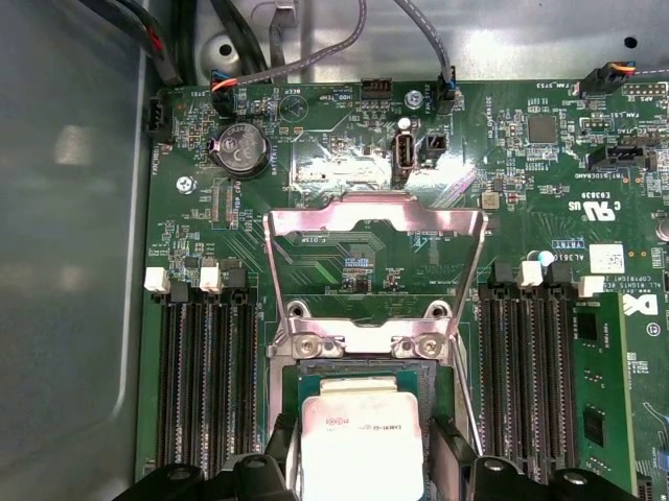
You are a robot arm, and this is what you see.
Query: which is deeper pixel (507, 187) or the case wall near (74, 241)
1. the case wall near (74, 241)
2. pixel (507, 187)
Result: 2.
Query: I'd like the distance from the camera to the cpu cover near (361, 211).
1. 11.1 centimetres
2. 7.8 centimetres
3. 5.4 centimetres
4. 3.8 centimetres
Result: 1.
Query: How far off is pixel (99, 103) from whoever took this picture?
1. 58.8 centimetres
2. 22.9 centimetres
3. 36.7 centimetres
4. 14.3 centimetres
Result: 4.
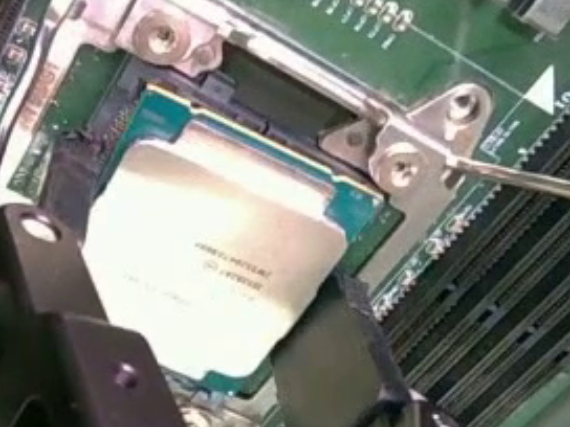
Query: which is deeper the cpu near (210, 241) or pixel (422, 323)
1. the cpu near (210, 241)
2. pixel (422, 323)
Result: 2.
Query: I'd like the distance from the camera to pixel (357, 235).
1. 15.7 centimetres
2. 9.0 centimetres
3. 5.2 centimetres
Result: 1.
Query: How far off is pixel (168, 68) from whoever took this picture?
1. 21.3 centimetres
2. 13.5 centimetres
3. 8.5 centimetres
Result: 2.
